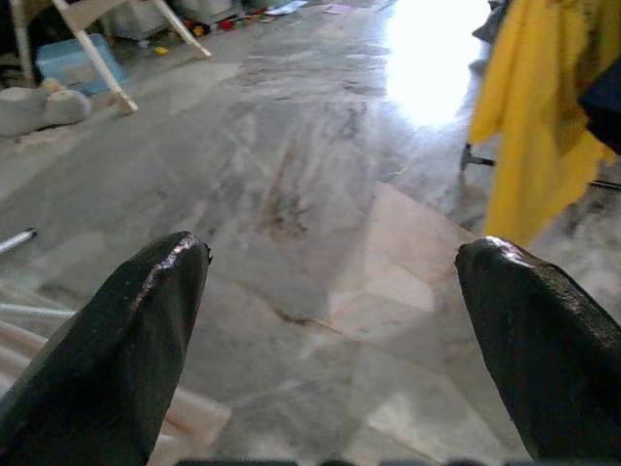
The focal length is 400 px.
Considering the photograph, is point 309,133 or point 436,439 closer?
point 436,439

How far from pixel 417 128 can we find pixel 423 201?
0.309 meters

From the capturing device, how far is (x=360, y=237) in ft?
3.088

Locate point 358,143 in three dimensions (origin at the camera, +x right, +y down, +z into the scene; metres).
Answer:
(0.145, -0.268, 1.170)

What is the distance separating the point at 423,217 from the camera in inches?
37.86

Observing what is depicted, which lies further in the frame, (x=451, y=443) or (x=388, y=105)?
(x=388, y=105)

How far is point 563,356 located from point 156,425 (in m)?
0.072

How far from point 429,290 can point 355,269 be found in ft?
0.538

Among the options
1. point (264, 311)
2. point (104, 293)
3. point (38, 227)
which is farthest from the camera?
point (38, 227)

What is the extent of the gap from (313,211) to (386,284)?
0.275 metres

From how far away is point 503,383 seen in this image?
8.2 centimetres

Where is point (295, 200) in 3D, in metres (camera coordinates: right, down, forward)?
(-0.039, -0.085, 1.041)

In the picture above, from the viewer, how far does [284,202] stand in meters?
1.039

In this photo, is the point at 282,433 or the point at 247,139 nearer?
the point at 282,433

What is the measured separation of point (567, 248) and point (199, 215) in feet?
2.905

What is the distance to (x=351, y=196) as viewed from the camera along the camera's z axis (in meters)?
1.029

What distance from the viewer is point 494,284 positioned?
0.082 metres

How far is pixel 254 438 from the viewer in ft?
2.286

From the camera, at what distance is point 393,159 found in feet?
3.636

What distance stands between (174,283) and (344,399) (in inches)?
27.99

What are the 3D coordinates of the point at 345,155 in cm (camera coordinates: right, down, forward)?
(10.1, -22.3, 113.6)

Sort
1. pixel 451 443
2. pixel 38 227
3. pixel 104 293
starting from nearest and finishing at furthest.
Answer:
pixel 104 293
pixel 451 443
pixel 38 227

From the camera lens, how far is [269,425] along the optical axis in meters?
0.708
